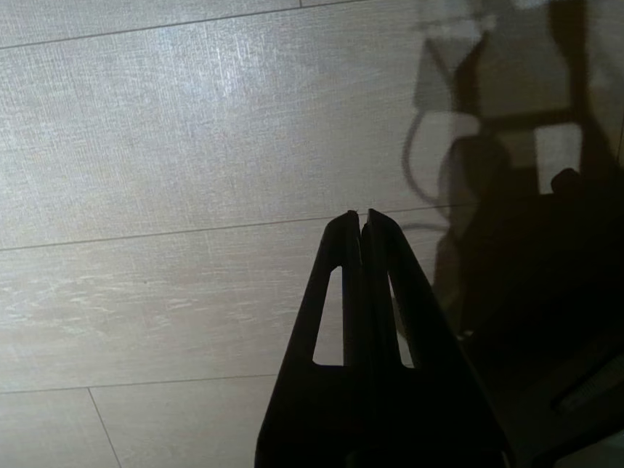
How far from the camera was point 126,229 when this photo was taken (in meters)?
0.500

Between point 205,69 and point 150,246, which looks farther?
point 150,246

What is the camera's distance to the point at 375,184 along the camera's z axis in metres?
0.468

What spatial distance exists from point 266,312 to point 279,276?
48 mm

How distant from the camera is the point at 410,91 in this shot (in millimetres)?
433

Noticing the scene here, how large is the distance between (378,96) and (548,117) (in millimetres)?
158

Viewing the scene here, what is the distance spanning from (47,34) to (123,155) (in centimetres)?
12.0

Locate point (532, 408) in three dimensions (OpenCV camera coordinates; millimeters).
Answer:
(164, 130, 346)

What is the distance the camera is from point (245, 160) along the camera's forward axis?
0.465 meters

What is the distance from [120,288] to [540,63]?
47.9 cm

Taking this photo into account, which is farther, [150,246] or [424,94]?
[150,246]

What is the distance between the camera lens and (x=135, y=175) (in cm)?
47.6

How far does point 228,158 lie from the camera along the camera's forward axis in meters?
0.465

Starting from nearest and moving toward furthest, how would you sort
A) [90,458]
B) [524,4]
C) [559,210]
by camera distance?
[524,4], [559,210], [90,458]

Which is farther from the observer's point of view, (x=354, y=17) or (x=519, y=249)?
(x=519, y=249)

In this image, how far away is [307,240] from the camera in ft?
1.619

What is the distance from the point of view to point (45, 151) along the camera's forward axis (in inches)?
18.56

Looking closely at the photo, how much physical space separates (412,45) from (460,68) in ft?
0.155

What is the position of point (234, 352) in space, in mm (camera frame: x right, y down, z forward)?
(-91, 139, 554)

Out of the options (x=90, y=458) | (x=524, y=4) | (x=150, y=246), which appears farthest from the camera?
(x=90, y=458)

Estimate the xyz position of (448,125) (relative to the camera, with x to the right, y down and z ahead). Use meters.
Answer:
(0.128, -0.102, 0.443)

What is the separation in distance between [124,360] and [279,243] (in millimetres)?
250

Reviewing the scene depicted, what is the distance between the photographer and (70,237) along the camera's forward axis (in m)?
0.508
